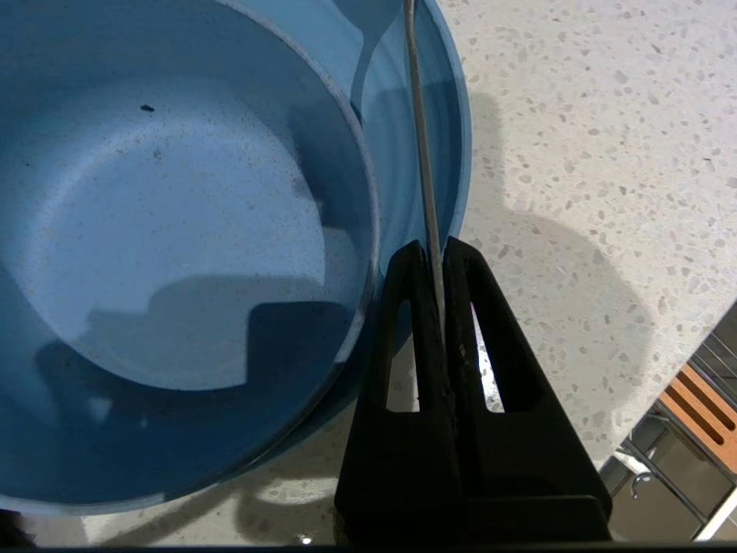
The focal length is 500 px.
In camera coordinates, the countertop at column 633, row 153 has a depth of 173 mm.
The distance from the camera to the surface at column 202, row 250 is 165 mm.
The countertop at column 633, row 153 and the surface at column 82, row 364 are 199 mm apart.
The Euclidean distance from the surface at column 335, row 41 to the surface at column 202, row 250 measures 82 mm.
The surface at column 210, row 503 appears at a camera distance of 159 mm.
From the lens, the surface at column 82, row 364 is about 161 mm away.
